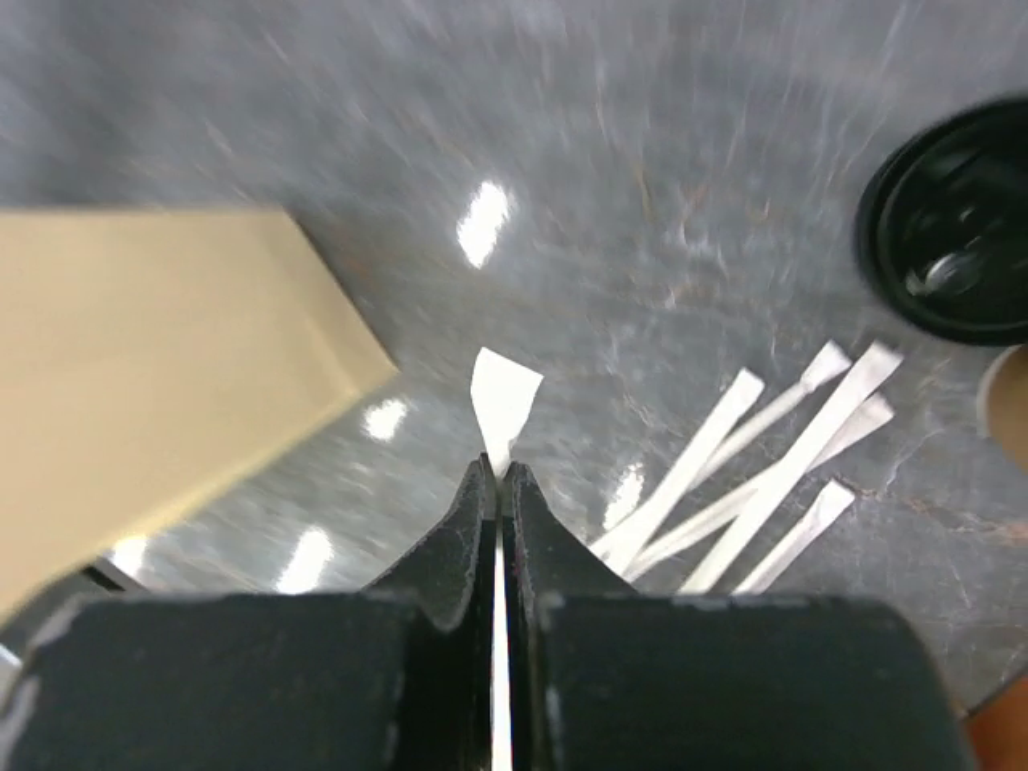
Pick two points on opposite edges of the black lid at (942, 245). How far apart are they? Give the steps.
True span: about 8.0 cm
Endpoints: (942, 124), (942, 336)
Apparent span = 336 - 124 = 212 px
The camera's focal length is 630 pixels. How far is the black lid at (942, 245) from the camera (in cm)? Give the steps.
Distance = focal length * true span / apparent span = 630 * 8.0 / 212 = 23.8 cm
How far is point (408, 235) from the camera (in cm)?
34.5
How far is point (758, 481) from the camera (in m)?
0.32
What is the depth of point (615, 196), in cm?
31.1
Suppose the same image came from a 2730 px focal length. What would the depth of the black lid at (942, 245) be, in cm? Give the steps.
Distance = focal length * true span / apparent span = 2730 * 8.0 / 212 = 103.0 cm
